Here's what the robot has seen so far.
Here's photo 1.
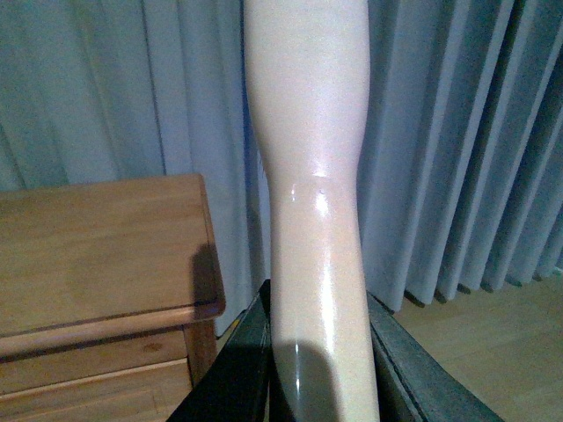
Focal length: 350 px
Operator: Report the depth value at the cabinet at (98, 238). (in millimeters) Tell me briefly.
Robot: The depth is 549 mm.
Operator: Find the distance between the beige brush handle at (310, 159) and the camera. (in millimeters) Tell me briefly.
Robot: Its depth is about 85 mm.
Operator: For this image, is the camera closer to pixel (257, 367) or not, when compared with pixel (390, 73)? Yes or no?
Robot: yes
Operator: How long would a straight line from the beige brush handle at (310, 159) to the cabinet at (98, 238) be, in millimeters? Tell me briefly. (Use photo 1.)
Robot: Best guess: 553 mm.
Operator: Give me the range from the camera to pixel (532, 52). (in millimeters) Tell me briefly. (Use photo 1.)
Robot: Pixel (532, 52) sits about 819 mm away.
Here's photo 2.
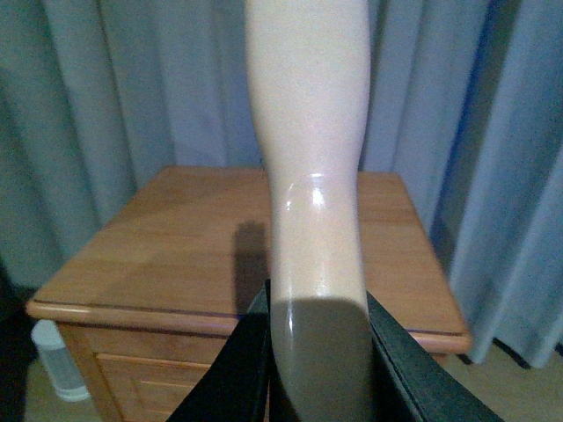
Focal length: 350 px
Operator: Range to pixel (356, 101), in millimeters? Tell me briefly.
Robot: Approximately 93 mm.
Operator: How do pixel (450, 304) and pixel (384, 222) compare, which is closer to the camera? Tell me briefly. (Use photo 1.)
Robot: Pixel (384, 222) is nearer the lens.
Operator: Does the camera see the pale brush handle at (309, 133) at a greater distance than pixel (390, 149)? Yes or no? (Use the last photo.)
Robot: no
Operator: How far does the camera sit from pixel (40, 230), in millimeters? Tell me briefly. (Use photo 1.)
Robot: Maybe 568 mm.
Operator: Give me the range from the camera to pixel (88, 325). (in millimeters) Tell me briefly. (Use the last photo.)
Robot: It's roughly 411 mm from the lens.
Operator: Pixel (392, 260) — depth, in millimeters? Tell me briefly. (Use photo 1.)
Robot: Somewhere near 1081 mm.
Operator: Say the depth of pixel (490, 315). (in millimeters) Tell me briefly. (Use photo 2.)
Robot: 730 mm or so.
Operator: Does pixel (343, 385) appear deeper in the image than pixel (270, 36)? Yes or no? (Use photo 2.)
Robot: no
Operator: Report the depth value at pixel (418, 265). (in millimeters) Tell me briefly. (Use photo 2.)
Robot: Roughly 466 mm from the viewpoint.
